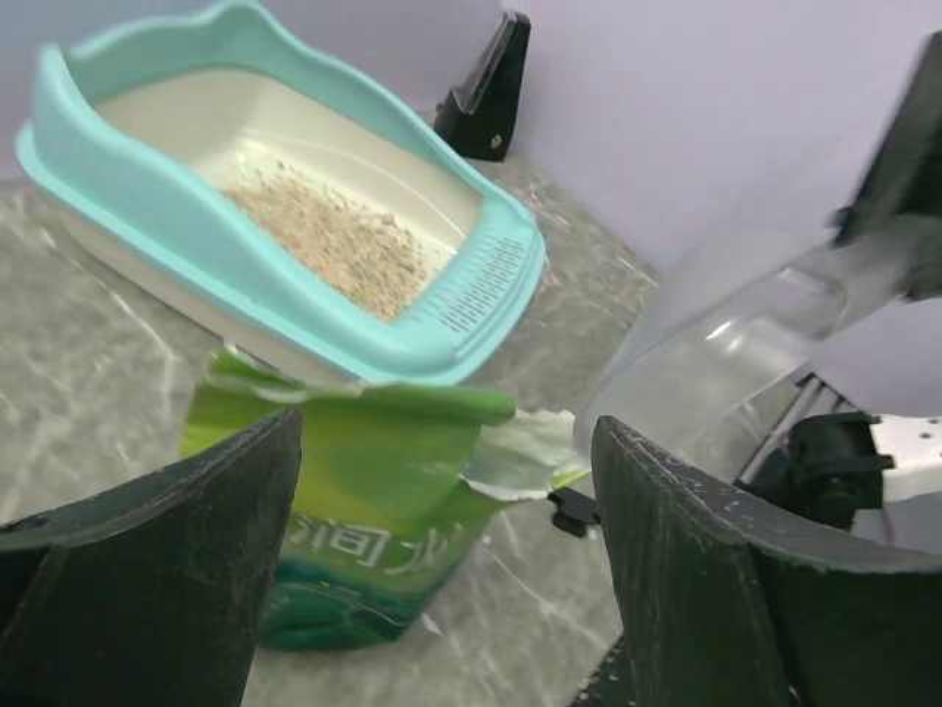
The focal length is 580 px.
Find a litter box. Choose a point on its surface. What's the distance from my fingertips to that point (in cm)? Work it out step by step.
Where the fingertips would meet: at (446, 426), depth ≈ 14.9 cm
Litter box: at (177, 192), depth ≈ 44.3 cm
Forward = object depth − fingertip depth = 44.3 − 14.9 = 29.4 cm
Right of the fingertips ≈ -22.0 cm
Down from the fingertips ≈ -14.6 cm
Total distance = √(forward² + right² + down²) = √(29.4² + (-22.0)² + (-14.6)²) = 39.5 cm
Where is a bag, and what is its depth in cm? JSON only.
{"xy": [368, 501], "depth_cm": 26.2}
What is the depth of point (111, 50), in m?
0.527
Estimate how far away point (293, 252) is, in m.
0.640
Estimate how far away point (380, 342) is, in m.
0.463
